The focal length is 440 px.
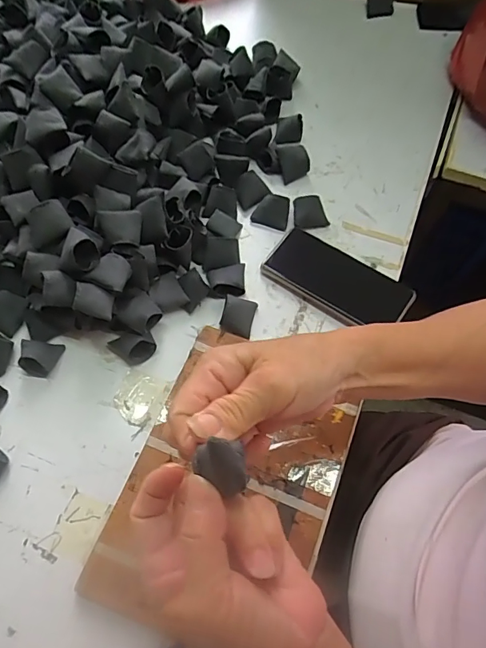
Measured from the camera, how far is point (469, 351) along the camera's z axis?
11.60 inches

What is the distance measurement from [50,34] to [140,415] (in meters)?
0.481

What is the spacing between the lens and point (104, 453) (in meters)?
0.414

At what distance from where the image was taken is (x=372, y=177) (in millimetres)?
590

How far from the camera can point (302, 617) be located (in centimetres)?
19.1

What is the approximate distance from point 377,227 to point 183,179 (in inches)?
9.56

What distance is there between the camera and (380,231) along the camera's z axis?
0.557 m

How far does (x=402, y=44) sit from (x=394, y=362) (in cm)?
65.4

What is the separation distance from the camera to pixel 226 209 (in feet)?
1.797

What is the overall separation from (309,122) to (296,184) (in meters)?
0.112

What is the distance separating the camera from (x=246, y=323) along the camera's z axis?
47.6 cm

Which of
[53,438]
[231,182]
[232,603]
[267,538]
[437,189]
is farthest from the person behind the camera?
[437,189]

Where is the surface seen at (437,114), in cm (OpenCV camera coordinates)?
(27.4, -29.2, 66.4)

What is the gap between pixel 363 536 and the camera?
39.1 cm

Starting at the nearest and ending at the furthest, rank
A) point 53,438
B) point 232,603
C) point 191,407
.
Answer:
point 232,603 → point 191,407 → point 53,438

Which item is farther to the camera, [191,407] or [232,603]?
[191,407]

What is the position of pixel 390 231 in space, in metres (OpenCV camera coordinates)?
(0.179, -0.110, 0.557)

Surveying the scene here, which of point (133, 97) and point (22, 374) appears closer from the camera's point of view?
point (22, 374)

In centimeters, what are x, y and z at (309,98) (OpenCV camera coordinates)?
(9.4, -31.9, 67.0)

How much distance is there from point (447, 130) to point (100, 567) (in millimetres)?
679

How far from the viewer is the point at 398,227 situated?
1.833ft

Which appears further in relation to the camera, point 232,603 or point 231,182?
point 231,182

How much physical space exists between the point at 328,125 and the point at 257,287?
0.976 feet
